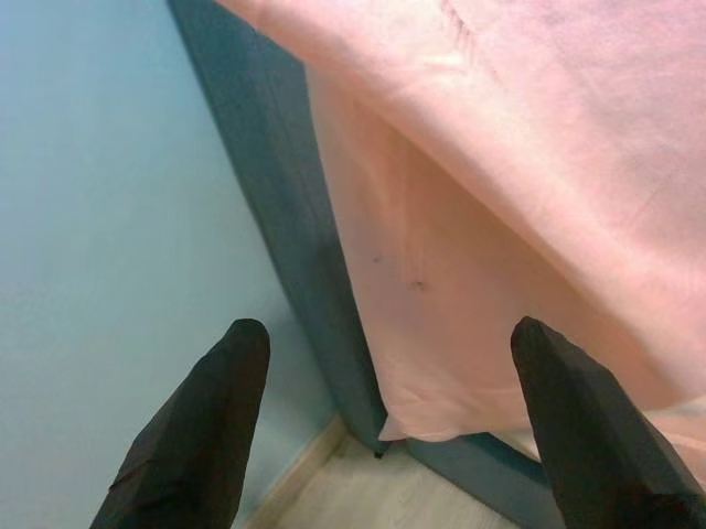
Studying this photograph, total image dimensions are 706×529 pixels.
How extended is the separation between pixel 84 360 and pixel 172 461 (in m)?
0.39

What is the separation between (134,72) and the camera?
0.34 m

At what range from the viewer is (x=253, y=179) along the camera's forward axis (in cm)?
42.8

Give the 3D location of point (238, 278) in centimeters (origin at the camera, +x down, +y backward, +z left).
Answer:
(1.5, -49.7, 12.9)

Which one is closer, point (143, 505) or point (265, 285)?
point (143, 505)

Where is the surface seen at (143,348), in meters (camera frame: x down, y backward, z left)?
(0.081, -0.433, 0.204)

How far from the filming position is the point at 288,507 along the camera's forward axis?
769 mm

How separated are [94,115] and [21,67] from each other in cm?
5.0

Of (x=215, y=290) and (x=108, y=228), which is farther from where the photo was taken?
(x=215, y=290)

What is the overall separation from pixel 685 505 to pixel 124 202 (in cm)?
40.0

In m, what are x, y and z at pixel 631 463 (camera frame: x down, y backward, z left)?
(0.029, -0.065, -0.040)

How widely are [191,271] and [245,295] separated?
8.2 cm

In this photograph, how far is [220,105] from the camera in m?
0.38

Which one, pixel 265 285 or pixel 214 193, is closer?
pixel 214 193

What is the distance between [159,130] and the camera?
1.229 feet

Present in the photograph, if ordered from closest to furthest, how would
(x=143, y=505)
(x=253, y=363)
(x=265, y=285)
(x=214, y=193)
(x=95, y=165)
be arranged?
1. (x=143, y=505)
2. (x=253, y=363)
3. (x=95, y=165)
4. (x=214, y=193)
5. (x=265, y=285)

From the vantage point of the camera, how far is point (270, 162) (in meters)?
0.39

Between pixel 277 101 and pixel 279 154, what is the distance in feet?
0.14

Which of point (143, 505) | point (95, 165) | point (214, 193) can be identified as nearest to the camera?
point (143, 505)

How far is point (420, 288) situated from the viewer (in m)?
0.21

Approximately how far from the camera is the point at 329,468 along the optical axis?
81.6 cm

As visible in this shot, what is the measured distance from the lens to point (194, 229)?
43.3cm

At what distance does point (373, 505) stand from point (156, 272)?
22.55 inches
